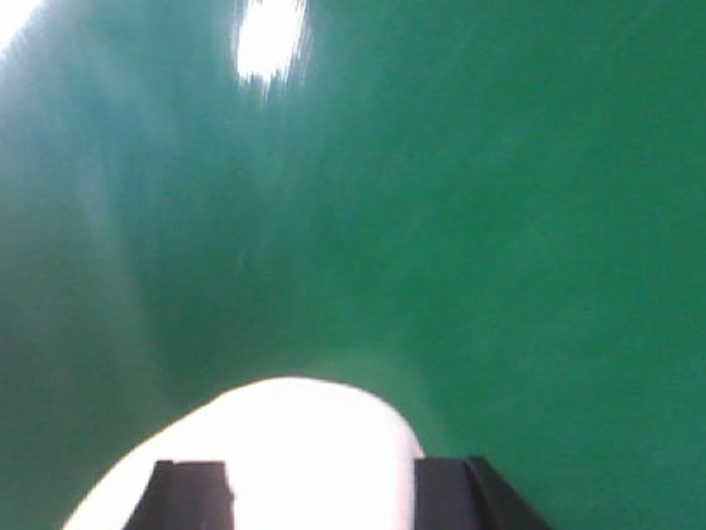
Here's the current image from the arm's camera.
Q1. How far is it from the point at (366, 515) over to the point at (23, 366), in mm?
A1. 120 mm

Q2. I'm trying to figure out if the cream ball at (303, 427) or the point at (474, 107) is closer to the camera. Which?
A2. the cream ball at (303, 427)

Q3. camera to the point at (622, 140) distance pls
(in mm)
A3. 208 mm

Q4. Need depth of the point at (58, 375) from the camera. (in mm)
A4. 215 mm

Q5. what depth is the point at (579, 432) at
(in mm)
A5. 208 mm

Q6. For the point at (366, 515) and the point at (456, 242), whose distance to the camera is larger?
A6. the point at (456, 242)

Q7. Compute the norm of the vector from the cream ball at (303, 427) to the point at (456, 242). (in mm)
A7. 67 mm

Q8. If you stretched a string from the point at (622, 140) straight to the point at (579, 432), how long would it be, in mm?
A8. 70 mm

